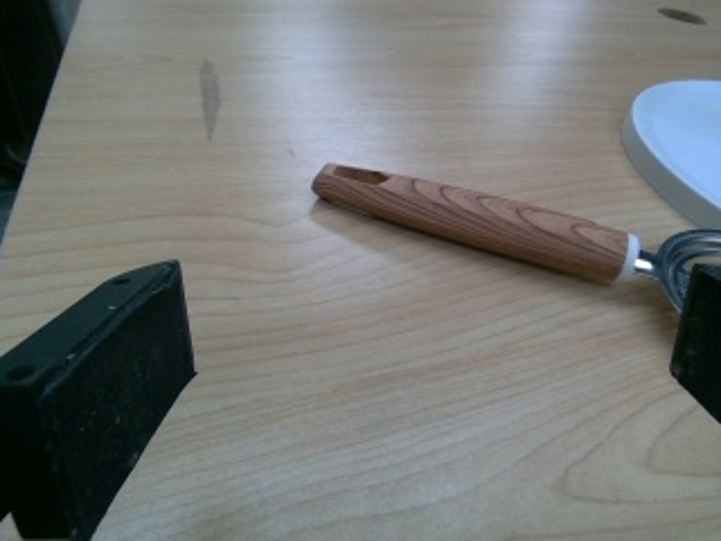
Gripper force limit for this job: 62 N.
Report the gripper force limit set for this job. 62 N
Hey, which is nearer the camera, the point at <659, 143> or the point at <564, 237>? The point at <564, 237>
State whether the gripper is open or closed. open
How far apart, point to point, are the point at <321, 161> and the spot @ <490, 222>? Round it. 8 cm
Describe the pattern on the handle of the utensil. brown wood grain
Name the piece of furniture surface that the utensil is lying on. a light wooden tabletop
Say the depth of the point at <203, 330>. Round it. 15 cm
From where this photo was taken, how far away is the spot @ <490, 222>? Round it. 17 cm
